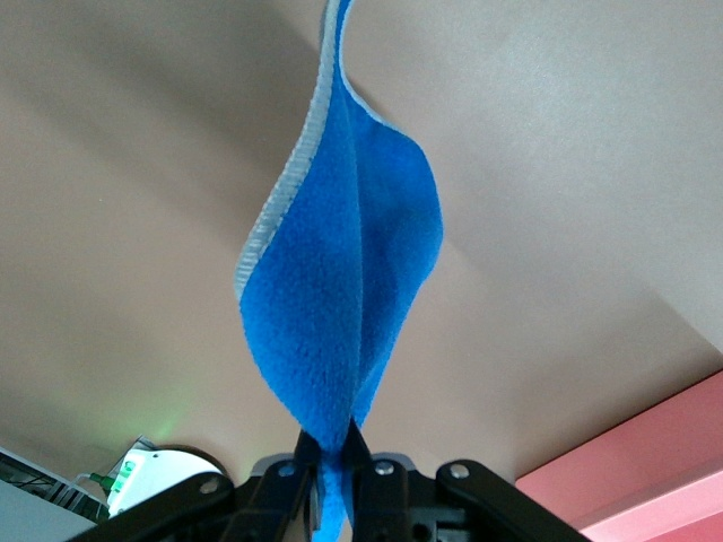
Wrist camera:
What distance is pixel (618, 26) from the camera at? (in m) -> Around 0.322 m.
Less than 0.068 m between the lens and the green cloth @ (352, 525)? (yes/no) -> Green cloth not found.
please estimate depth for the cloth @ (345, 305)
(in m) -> Around 0.143 m.
